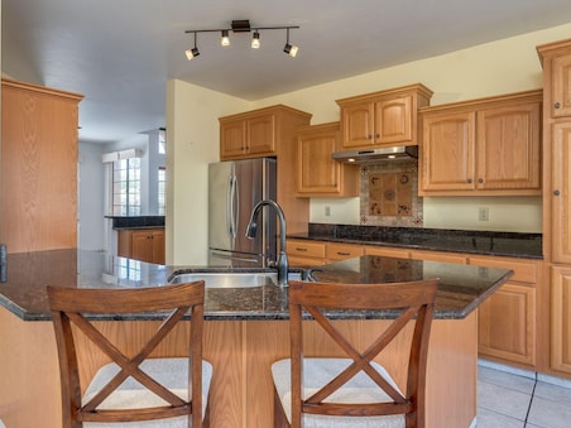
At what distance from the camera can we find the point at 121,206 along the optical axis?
25.7ft

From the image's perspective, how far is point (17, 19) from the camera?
8.09ft

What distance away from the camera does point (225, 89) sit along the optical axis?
4.33 m

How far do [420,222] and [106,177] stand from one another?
6.99 meters

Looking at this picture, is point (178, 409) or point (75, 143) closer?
point (178, 409)

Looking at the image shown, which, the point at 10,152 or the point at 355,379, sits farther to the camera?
the point at 10,152

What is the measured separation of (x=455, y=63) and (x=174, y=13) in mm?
2531

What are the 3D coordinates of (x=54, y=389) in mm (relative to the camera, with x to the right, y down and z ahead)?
(-889, 676, 1353)

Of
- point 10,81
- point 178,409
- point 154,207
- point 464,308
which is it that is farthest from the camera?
point 154,207

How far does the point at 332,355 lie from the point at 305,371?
19 centimetres

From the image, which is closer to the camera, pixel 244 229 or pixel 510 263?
pixel 510 263

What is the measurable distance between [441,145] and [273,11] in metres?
1.80

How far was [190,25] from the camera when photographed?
2702mm

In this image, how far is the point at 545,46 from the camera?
2636mm

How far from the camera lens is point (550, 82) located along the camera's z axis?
267 cm

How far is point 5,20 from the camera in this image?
8.10ft

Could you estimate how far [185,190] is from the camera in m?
4.08

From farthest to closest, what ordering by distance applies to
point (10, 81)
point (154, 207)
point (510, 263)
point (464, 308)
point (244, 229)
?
1. point (154, 207)
2. point (244, 229)
3. point (510, 263)
4. point (10, 81)
5. point (464, 308)

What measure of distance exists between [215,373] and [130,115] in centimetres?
519

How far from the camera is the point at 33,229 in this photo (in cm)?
235

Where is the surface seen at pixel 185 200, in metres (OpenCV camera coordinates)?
(-1.15, -0.16, 4.08)

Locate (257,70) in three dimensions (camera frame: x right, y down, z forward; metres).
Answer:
(-0.30, -1.49, 3.73)

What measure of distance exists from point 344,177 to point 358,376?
284 centimetres
